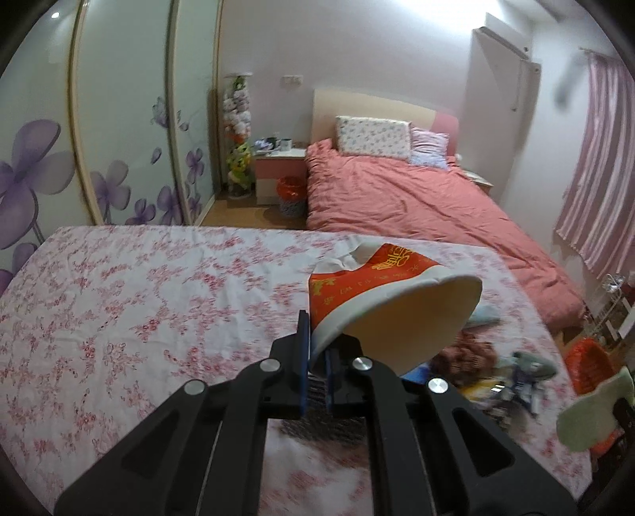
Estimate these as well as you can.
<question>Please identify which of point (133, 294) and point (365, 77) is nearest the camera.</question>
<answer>Depth-wise, of point (133, 294) and point (365, 77), the nearer is point (133, 294).</answer>
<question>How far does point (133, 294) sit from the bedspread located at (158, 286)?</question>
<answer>The Euclidean distance from the bedspread located at (158, 286) to point (133, 294) measures 1.7 in.</answer>
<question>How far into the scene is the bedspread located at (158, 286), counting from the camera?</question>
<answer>The distance between the lens and the bedspread located at (158, 286) is 11.7 in.</answer>
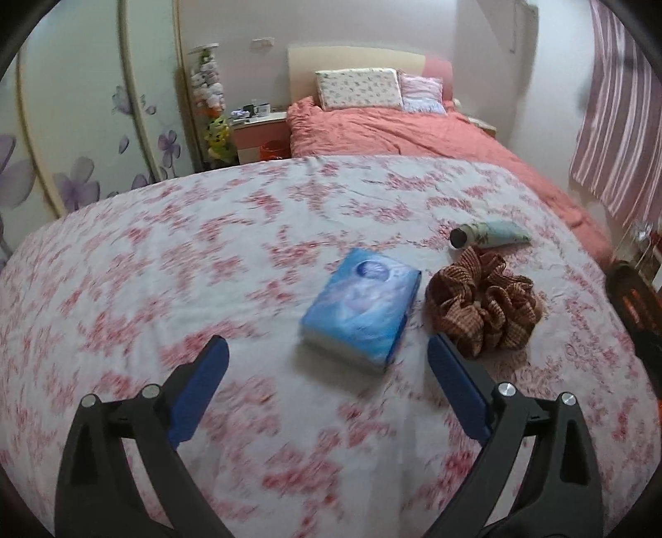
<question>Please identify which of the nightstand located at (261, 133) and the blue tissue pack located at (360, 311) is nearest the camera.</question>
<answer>Depth-wise, of the nightstand located at (261, 133) and the blue tissue pack located at (360, 311), the nearer is the blue tissue pack.</answer>
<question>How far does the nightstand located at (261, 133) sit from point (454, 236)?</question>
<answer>The Euclidean distance from point (454, 236) to the nightstand located at (261, 133) measures 72.0 in.</answer>
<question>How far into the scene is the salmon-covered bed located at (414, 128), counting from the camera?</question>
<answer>The distance between the lens and the salmon-covered bed located at (414, 128) is 52.6 in.</answer>
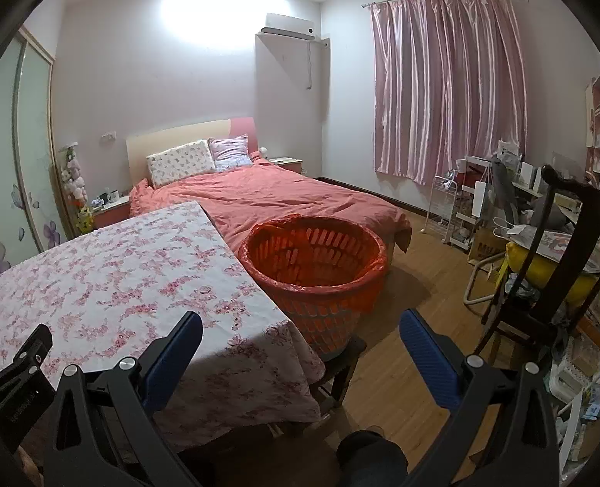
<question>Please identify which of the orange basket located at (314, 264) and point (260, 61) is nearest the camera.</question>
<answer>Depth-wise, of the orange basket located at (314, 264) and point (260, 61), the nearer is the orange basket located at (314, 264).</answer>
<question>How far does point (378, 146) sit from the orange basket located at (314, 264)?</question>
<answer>The Euclidean distance from the orange basket located at (314, 264) to point (378, 146) measures 94.7 in.</answer>
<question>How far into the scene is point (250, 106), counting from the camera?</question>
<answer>The distance between the lens and point (250, 106) is 95.7 in.</answer>
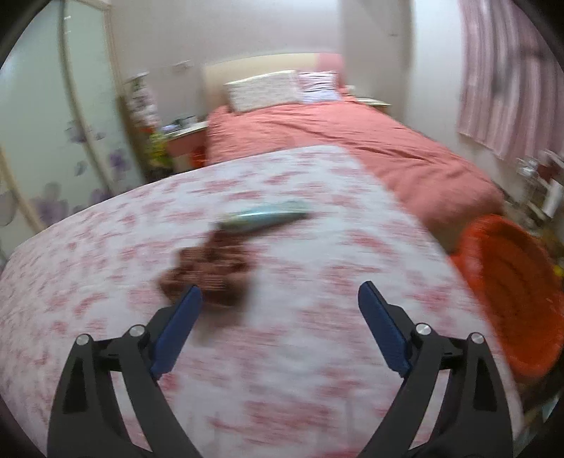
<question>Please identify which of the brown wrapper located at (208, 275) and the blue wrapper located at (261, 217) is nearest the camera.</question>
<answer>Depth-wise, of the brown wrapper located at (208, 275) and the blue wrapper located at (261, 217), the nearer is the brown wrapper.</answer>
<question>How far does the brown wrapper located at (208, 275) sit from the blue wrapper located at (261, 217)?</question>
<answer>The Euclidean distance from the blue wrapper located at (261, 217) to the brown wrapper located at (208, 275) measures 3.9 in.</answer>
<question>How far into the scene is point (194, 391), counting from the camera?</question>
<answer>The distance between the lens and point (194, 391) is 4.7 in.</answer>
